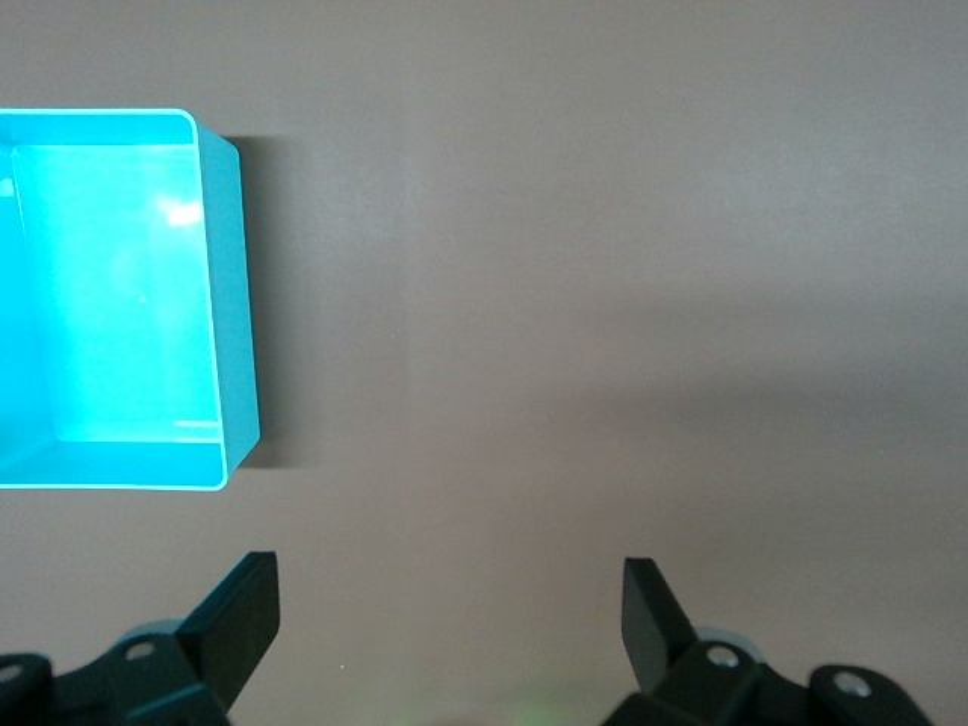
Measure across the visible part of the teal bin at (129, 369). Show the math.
Physical span: about 32.9 cm
Edge pixels: (129, 111), (129, 487)
Apparent span = 487 - 111 = 376 px
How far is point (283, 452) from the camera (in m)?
0.63
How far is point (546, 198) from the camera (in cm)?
57.0
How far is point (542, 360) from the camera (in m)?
0.60
